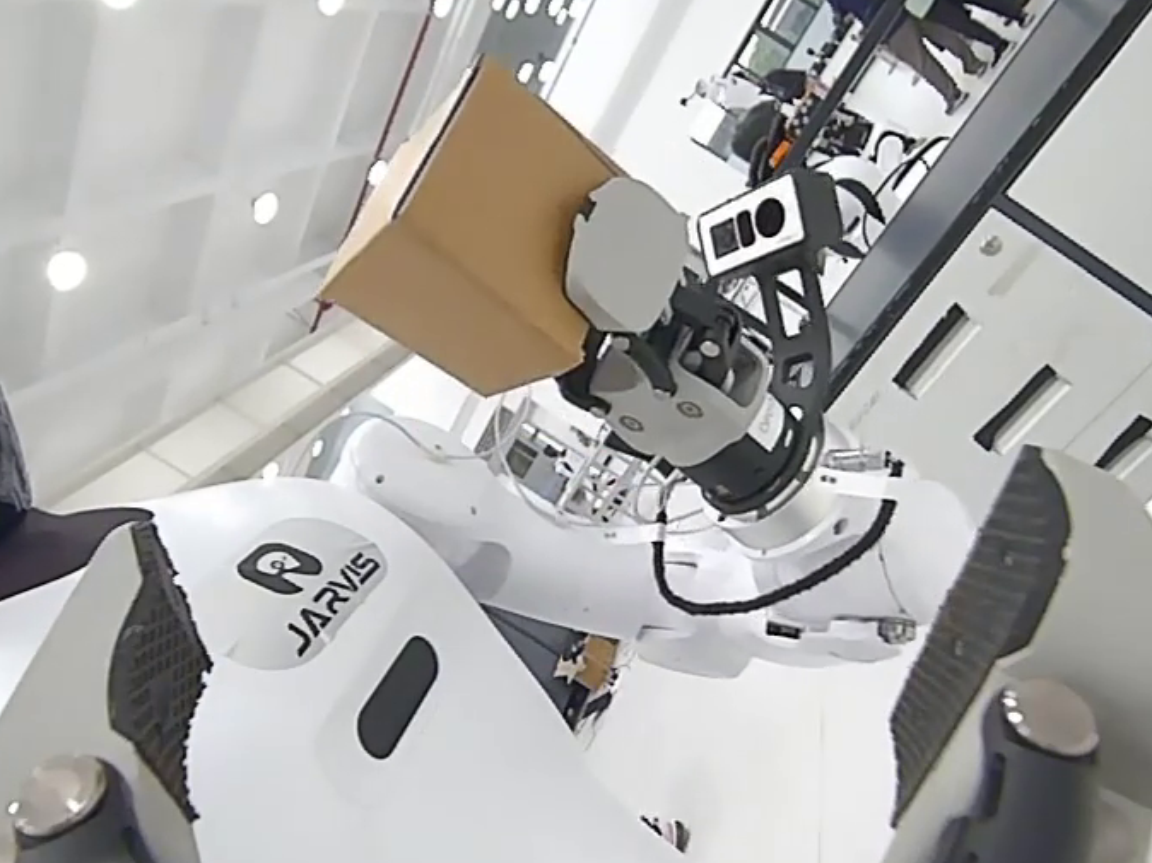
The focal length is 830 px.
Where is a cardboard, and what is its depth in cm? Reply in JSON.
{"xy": [452, 262], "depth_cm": 27.0}
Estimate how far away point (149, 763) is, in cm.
9.0
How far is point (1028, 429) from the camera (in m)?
1.081
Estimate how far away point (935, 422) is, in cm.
111.8
